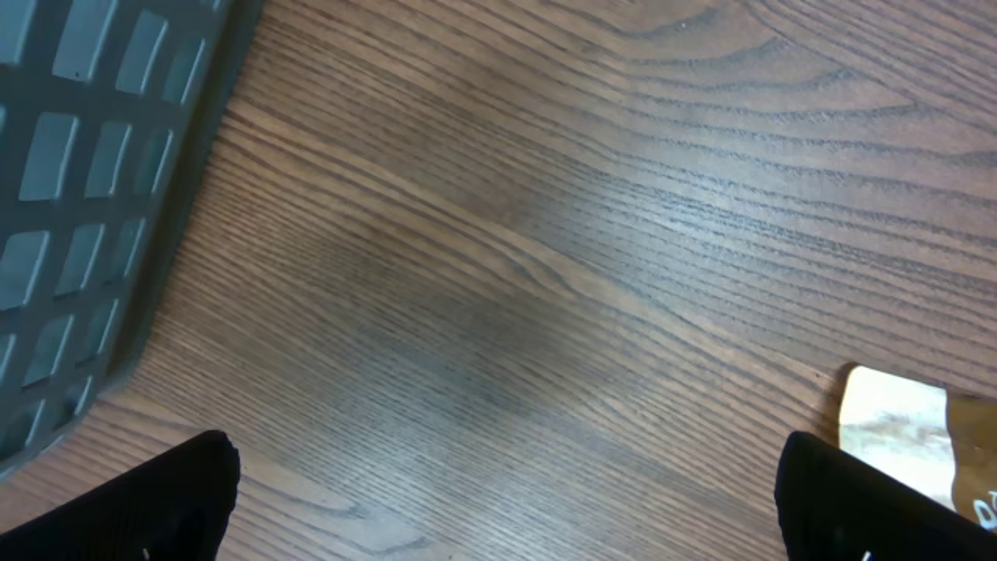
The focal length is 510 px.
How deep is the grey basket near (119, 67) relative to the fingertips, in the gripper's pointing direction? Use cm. 9.6 cm
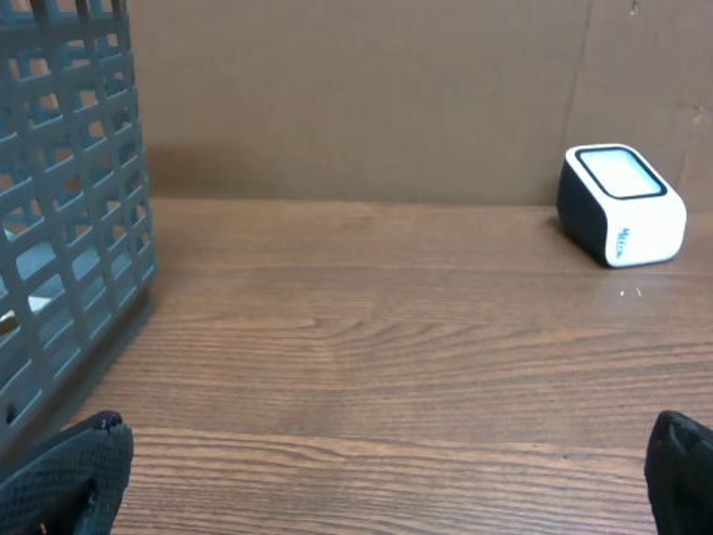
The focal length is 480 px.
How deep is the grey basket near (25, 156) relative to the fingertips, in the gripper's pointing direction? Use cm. 16.5 cm
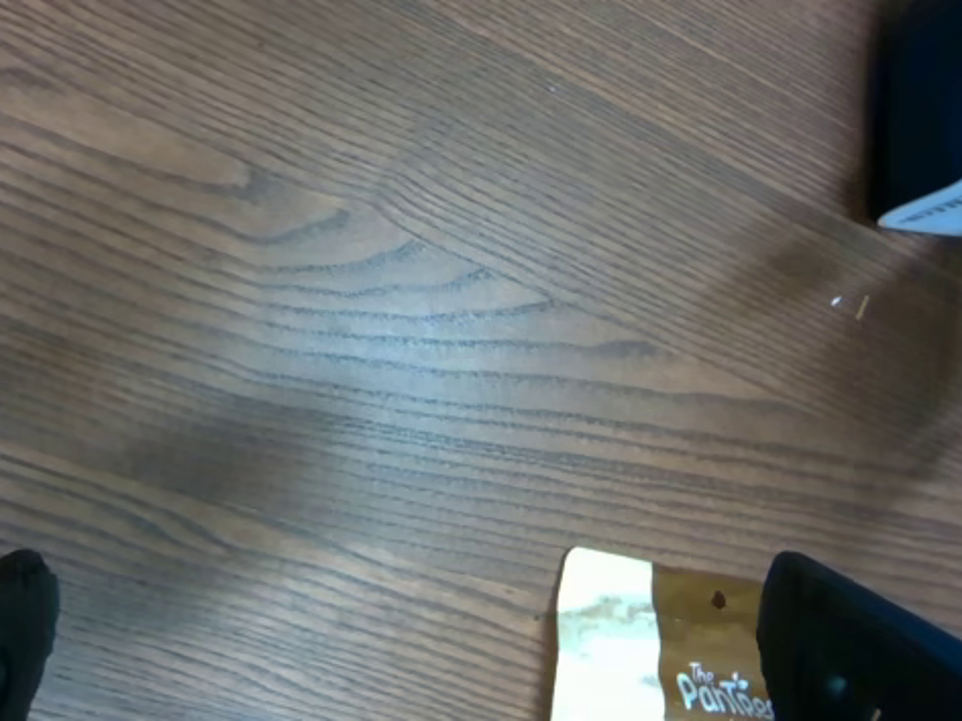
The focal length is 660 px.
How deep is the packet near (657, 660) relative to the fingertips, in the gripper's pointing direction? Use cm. 11.8 cm
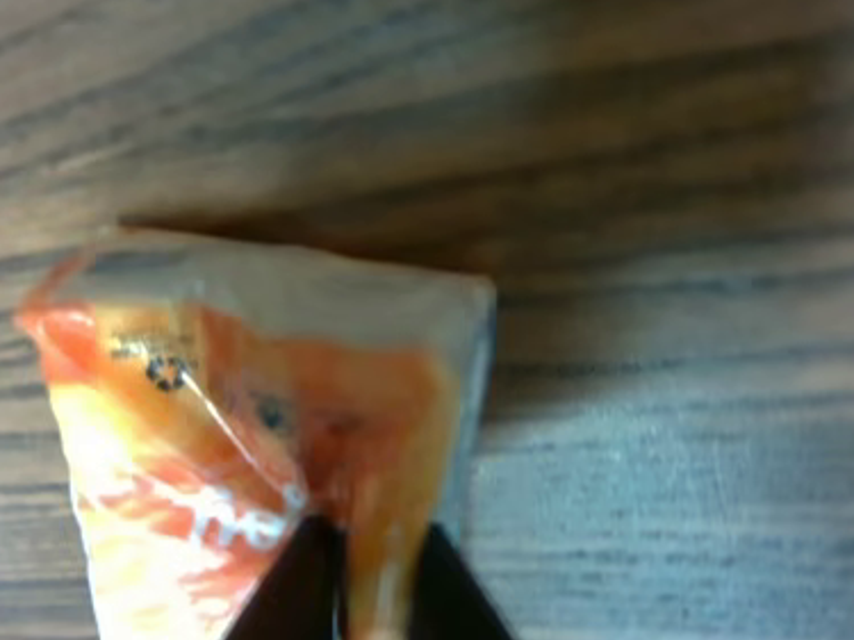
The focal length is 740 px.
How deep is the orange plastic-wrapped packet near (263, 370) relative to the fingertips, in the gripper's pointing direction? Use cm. 0.5 cm
